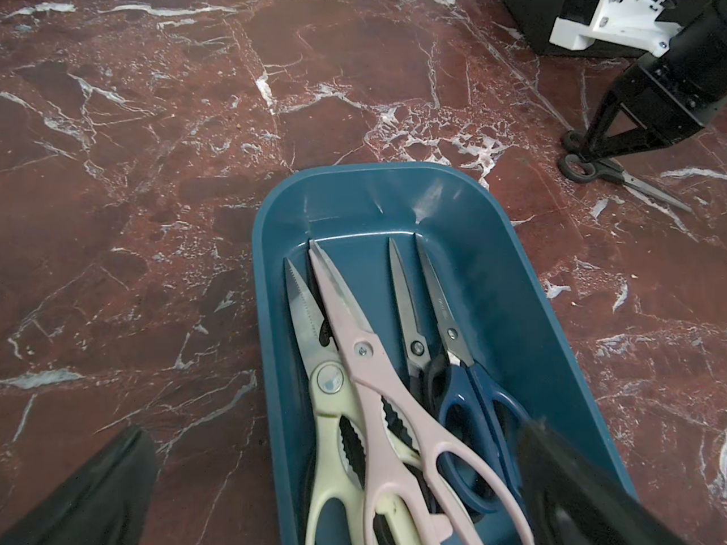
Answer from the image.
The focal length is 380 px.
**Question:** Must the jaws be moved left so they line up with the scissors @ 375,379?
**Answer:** No.

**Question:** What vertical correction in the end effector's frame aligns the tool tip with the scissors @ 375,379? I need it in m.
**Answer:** down 0.085

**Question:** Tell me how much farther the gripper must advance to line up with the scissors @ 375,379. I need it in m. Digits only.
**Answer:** 0.094

